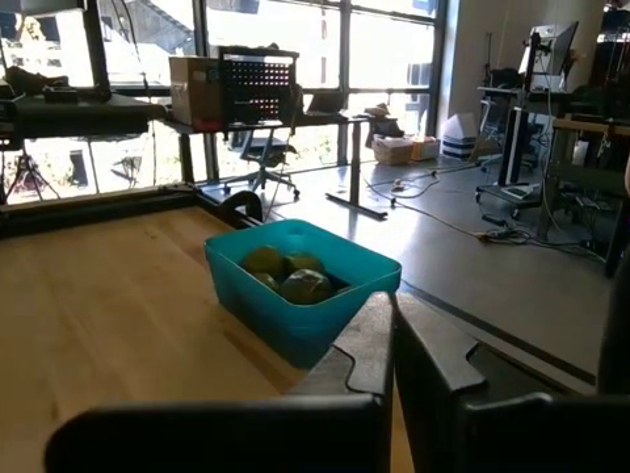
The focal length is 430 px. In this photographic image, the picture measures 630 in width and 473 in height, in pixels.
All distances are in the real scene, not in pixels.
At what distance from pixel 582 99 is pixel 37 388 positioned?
3249 mm

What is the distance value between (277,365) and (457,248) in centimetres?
258.9

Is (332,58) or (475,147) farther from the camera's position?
(475,147)

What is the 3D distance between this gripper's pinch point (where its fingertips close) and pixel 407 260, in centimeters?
254.5

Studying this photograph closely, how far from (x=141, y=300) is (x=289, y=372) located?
20.7 centimetres

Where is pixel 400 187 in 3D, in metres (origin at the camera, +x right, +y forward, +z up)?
(0.839, 4.069, 0.476)

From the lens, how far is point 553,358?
1672 millimetres

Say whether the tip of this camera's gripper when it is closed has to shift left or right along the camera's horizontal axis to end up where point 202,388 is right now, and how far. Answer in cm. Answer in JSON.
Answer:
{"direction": "left", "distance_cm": 10.9}

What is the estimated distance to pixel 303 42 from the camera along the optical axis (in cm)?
386.0

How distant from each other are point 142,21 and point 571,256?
338.4 cm

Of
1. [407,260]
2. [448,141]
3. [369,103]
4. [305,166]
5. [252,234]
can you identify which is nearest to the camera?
[252,234]

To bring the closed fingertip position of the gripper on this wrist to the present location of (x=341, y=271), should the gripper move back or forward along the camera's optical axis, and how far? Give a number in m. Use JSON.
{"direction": "forward", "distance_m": 0.363}

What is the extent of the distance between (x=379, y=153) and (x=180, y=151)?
248.9 centimetres

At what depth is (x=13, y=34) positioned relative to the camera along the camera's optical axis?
2.673 meters

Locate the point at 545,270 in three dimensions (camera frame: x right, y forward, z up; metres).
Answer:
(1.398, 2.451, -0.204)

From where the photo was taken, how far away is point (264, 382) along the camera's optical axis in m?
0.348

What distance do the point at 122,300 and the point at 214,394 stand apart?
196mm

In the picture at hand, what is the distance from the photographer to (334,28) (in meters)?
3.978

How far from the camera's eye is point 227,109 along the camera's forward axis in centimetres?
240.5

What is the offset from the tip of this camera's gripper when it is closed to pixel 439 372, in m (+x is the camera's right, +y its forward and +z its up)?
(-0.002, -0.043, -0.002)

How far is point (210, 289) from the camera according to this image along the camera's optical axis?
49.7 cm

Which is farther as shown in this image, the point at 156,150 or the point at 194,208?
the point at 156,150

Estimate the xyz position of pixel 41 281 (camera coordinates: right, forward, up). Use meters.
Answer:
(-0.311, 0.518, -0.052)

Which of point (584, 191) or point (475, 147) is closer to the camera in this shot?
point (584, 191)

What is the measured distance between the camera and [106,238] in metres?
0.648

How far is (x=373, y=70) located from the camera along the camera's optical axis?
14.650 ft

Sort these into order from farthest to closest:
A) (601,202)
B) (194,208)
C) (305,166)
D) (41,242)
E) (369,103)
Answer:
(369,103) → (305,166) → (601,202) → (194,208) → (41,242)
